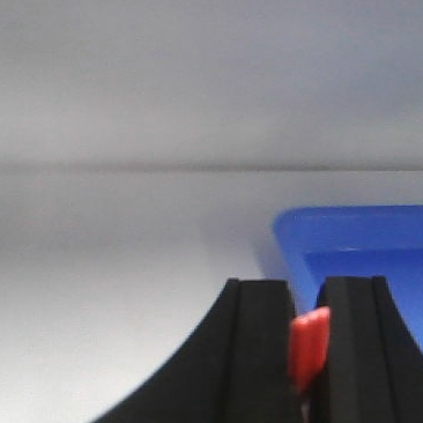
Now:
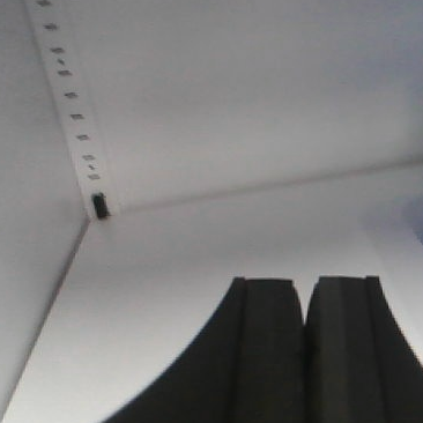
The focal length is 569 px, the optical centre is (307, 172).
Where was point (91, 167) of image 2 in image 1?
out of view
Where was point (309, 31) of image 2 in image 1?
[183, 11]
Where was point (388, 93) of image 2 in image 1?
[255, 92]
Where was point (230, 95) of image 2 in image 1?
[81, 59]
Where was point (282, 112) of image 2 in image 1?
[138, 89]
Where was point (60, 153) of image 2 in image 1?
out of view
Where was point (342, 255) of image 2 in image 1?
[171, 263]
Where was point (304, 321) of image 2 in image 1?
on the gripper
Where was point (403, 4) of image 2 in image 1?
[287, 7]
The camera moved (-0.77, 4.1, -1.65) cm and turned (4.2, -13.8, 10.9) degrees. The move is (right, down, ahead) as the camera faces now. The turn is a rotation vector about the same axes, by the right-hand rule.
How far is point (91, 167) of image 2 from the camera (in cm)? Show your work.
Match in image 1: out of view, so can't triangulate
Depth: about 53.8 cm
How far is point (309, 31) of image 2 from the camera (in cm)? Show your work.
Match in image 1: (183, 11)
Lens distortion: small
Corrected for the turn = (183, 11) rotated by (-4.2, 13.8, -10.9) degrees = (299, 71)
Parallax in y = 71 - 31 = 40 px
Pixels from centre = 71 - 172 = -101 px
Depth = (focal length * move down - pixels from centre * move ahead) / parallax = (569 * 4.1 - (-101) * (-1.65)) / 40 = (2332.9 - 166.65) / 40 = 2166.25 / 40 = 54.2 cm
